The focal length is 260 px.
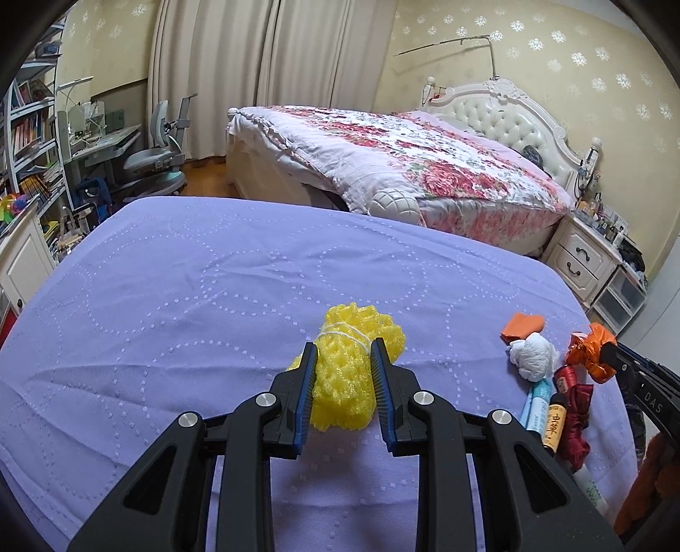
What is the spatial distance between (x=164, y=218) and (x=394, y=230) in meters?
0.32

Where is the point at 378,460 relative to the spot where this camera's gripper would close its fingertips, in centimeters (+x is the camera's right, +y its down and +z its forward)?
(2.1, 7.1, 0.1)

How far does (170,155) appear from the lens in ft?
4.68

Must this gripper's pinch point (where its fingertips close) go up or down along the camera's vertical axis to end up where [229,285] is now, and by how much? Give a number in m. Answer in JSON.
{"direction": "up", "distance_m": 0.035}

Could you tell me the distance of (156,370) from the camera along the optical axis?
14.5 centimetres

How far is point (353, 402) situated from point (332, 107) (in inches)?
119.24

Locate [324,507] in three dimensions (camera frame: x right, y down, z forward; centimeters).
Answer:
(-1.1, 12.3, 10.5)

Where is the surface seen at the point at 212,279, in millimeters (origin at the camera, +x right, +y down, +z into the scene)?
(-122, -5, 221)

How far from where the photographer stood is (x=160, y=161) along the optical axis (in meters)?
1.37

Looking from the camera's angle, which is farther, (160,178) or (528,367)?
(160,178)

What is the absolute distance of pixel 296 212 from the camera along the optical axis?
0.33 metres

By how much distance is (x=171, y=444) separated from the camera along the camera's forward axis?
49 mm

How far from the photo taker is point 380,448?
13.7 cm

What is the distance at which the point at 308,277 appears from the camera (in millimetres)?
244

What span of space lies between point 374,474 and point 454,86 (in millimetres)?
2983

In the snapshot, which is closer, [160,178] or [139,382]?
[139,382]

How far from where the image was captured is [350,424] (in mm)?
108

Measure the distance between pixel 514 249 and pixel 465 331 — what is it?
3.485 ft

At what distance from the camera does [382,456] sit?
133 mm

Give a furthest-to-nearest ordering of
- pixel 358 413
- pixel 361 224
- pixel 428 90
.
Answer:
1. pixel 428 90
2. pixel 361 224
3. pixel 358 413

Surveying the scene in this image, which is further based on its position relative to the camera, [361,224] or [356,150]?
[356,150]

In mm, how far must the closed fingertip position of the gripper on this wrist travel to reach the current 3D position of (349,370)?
21

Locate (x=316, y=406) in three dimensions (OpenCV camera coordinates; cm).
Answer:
(-1.2, 5.4, 10.7)

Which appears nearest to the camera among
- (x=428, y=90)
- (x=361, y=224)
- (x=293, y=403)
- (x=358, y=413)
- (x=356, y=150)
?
(x=293, y=403)

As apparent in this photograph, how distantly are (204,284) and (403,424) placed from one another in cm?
21.0

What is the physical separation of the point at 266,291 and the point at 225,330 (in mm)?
53

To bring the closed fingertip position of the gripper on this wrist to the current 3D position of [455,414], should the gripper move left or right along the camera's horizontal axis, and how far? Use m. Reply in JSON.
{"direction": "right", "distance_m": 0.033}
